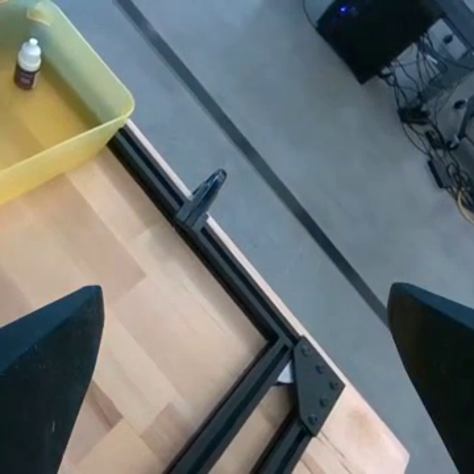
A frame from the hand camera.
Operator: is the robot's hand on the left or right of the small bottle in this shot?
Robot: Right
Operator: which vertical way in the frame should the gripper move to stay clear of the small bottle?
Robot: Down
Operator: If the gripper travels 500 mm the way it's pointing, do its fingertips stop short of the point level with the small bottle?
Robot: No
